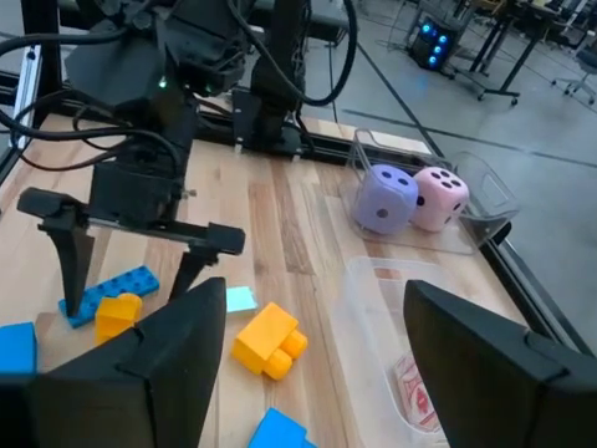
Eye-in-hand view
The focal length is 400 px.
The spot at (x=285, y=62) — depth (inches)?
24.1

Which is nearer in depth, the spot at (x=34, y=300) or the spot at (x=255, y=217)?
spot at (x=34, y=300)

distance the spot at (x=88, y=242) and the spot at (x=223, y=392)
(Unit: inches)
7.3

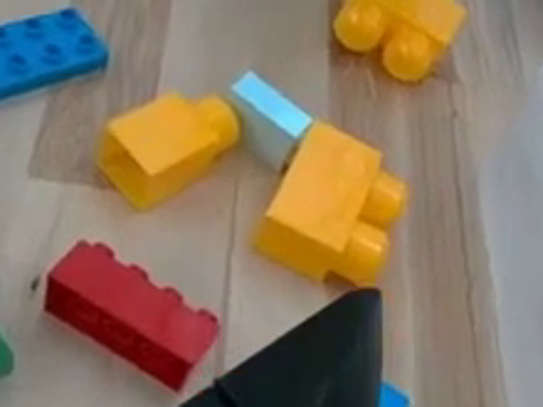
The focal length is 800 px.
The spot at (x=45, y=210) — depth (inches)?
14.4

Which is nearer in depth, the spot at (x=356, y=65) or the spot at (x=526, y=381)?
spot at (x=526, y=381)

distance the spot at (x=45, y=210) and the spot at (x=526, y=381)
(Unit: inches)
8.9

